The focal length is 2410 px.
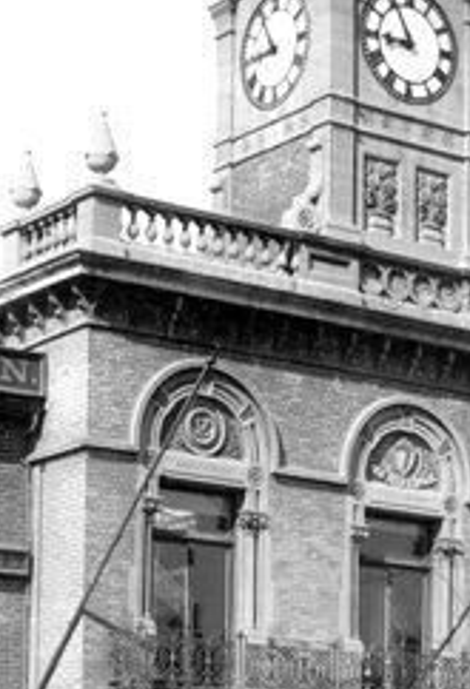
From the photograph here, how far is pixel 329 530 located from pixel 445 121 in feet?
21.7

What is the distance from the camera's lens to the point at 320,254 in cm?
3195

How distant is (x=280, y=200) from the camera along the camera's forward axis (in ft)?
112

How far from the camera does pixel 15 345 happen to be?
31.2 metres

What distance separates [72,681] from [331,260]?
6.71 meters

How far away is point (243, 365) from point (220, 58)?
6370mm

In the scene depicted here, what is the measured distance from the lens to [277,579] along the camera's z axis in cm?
3090

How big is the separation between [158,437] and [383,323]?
3704 millimetres

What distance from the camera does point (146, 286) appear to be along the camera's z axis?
2979 centimetres

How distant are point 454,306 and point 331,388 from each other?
243cm

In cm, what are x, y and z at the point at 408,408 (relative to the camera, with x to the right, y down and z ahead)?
(236, 87, 3266)

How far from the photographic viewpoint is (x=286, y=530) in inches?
1226

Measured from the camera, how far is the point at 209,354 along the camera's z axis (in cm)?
3066

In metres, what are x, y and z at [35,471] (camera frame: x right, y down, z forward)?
(-2.52, 1.60, 30.59)

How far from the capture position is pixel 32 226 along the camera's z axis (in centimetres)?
3108

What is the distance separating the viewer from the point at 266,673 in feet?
98.9

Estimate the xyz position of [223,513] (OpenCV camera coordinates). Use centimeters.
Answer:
(-14, 217, 3092)

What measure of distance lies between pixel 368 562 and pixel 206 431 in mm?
3156
